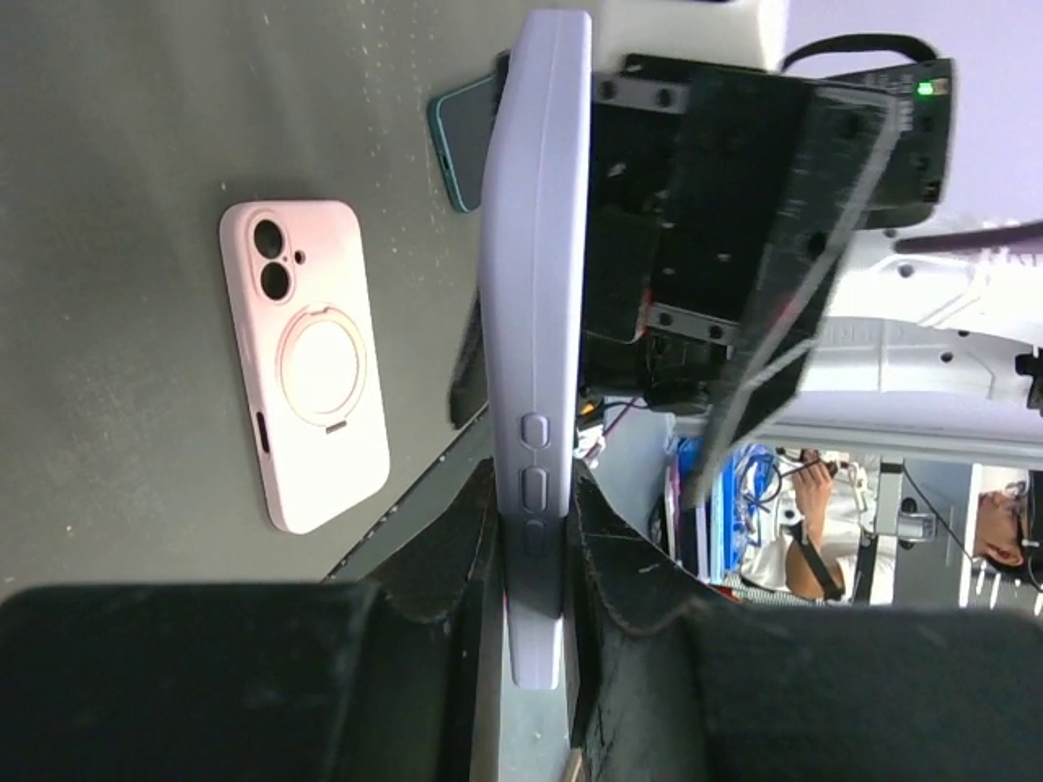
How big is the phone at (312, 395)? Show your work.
Actual size ≈ 14.9 cm
Endpoints: (285, 202), (330, 520)
Apparent size = √((330 - 285)² + (520 - 202)²) = 321 px
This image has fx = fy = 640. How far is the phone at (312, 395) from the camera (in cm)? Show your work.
Depth = focal length · actual size / apparent size = 640 · 14.9 / 321 = 29.7 cm
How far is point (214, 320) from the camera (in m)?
0.26
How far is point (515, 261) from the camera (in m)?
0.08
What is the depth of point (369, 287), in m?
0.34
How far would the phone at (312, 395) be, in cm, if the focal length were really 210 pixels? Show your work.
Depth = focal length · actual size / apparent size = 210 · 14.9 / 321 = 9.7 cm
